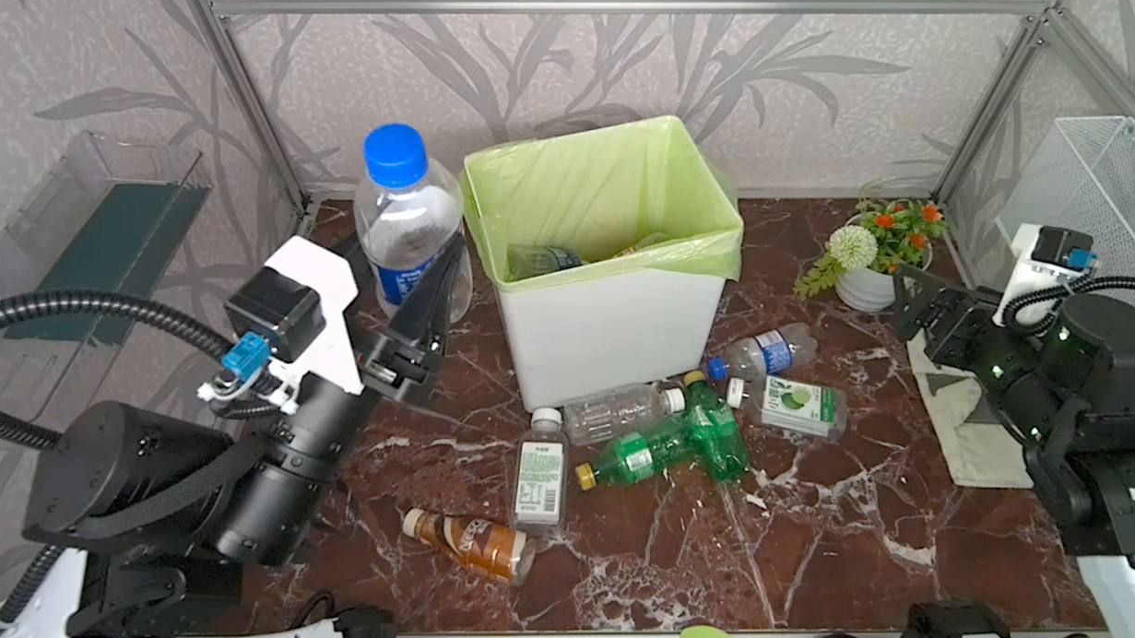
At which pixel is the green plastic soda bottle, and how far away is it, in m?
(707, 440), 0.893 m
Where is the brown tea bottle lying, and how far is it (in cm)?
(507, 552), 78.6 cm
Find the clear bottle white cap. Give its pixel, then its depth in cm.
(591, 422), 90.1 cm
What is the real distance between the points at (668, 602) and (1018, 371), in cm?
48.1
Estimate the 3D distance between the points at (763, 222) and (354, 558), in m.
0.827
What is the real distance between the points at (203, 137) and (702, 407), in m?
0.824
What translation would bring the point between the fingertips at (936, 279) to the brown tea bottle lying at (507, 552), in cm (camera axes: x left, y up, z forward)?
44.3, -32.0, 10.6
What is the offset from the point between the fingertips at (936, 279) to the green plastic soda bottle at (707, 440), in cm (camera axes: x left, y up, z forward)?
19.3, -21.8, 21.3
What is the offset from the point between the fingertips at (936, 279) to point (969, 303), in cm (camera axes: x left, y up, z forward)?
2.5, -1.7, -10.5
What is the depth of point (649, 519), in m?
0.869
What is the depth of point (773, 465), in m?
0.917
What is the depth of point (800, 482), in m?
0.903
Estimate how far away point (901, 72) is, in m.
1.101
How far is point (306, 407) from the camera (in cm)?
36.7
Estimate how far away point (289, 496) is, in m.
0.356
